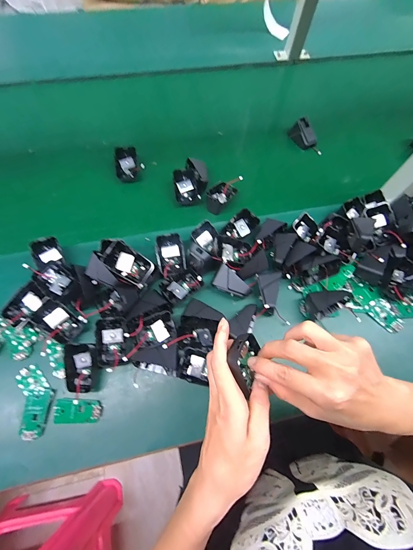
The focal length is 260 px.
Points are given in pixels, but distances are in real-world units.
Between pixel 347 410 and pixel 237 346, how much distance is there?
0.334 feet

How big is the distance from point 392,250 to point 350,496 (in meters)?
0.38

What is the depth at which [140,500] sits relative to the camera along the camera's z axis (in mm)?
907

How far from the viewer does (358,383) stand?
0.683ft

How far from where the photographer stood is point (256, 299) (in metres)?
0.44

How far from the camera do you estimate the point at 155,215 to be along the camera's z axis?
62.9cm

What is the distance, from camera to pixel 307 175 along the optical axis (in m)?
1.06

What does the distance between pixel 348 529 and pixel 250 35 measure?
1140 mm

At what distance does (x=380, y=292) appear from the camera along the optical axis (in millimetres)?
446

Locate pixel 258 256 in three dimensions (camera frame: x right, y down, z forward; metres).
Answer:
(0.087, -0.031, 0.429)

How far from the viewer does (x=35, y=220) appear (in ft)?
4.15

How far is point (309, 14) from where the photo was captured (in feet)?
2.18

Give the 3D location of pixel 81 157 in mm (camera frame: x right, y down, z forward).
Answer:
(-287, -270, 591)

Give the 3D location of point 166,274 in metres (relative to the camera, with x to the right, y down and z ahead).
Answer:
(-0.068, 0.000, 0.435)

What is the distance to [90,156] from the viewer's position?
0.59 meters

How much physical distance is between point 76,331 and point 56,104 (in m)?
0.53

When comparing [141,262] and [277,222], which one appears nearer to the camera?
[141,262]

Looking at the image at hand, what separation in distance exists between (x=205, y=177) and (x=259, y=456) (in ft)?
1.51

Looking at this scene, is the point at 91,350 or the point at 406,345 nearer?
the point at 91,350

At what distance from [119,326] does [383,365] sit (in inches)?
16.78

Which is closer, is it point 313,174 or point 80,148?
point 80,148

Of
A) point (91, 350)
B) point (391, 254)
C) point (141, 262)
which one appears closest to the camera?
point (91, 350)

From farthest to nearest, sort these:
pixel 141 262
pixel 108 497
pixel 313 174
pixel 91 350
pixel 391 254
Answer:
pixel 313 174 → pixel 108 497 → pixel 391 254 → pixel 141 262 → pixel 91 350
